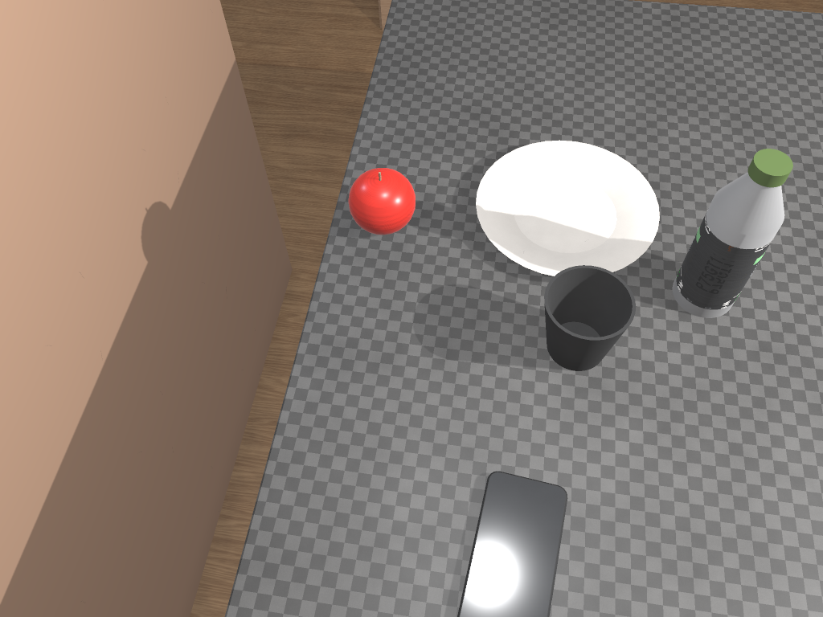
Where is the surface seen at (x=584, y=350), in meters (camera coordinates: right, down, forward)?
(0.151, 0.037, 0.644)

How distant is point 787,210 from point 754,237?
0.218 m

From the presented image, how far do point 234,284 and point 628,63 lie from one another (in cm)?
75.4

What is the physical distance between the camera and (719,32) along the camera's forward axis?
3.152 ft

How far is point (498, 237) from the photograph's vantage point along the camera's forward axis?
763 mm

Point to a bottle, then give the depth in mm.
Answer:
(733, 237), 623 mm

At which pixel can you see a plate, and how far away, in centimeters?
(567,207), 79.7 centimeters

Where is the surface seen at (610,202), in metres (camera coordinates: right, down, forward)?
(0.216, -0.115, 0.800)

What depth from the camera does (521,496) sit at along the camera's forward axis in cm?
61.8

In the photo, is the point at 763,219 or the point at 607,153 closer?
the point at 763,219

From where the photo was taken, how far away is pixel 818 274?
746mm

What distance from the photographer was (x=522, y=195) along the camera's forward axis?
80.8 centimetres

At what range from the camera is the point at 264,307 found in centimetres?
150.6

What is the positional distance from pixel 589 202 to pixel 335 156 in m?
1.182

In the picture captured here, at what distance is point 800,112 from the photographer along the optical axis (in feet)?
2.872

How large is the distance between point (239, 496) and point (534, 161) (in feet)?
2.954

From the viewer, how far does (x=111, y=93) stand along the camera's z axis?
0.842 m

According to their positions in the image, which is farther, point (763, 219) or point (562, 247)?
point (562, 247)

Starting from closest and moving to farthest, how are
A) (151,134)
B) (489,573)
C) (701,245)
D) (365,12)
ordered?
(489,573) → (701,245) → (151,134) → (365,12)
